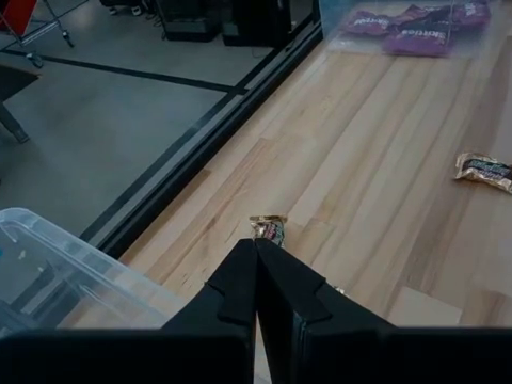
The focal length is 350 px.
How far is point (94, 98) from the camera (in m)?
2.587
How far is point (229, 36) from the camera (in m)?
2.591
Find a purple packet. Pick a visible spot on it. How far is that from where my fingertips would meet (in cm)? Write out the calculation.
Where the fingertips would meet: pixel (250, 255), depth ≈ 11.0 cm
Purple packet: pixel (367, 22), depth ≈ 48.7 cm
Forward = object depth - fingertip depth = 48.7 - 11.0 = 37.7 cm
Right of the fingertips ≈ 20.1 cm
Down from the fingertips ≈ -26.4 cm
Total distance = √(forward² + right² + down²) = √(37.7² + 20.1² + (-26.4)²) = 50.2 cm
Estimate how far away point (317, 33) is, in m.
0.565
